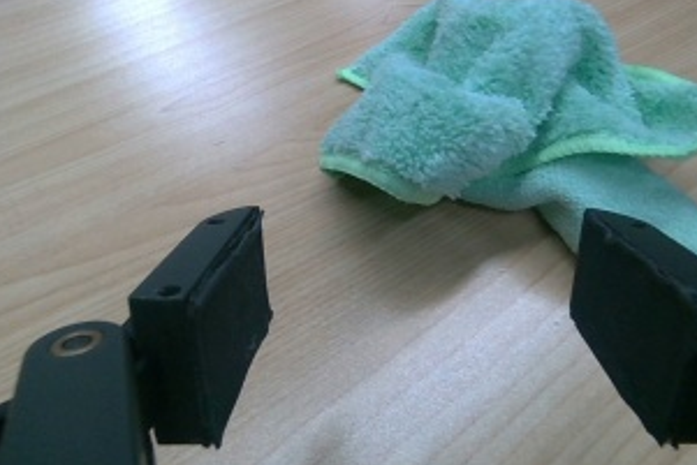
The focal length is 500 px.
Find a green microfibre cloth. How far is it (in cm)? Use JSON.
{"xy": [505, 119], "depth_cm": 14.4}
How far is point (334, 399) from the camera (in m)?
0.147
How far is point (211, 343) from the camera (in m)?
0.078
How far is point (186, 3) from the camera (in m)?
0.284
